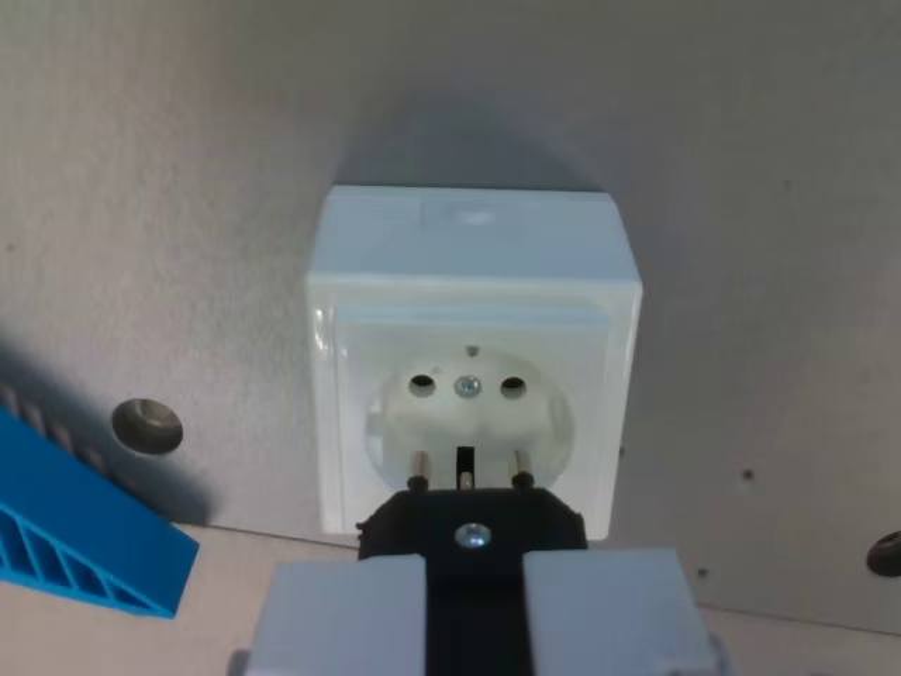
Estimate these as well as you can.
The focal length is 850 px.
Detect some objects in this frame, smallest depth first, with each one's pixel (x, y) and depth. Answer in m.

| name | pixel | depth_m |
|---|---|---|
| white power socket | [500, 326] | 0.153 |
| blue plastic part | [65, 530] | 0.201 |

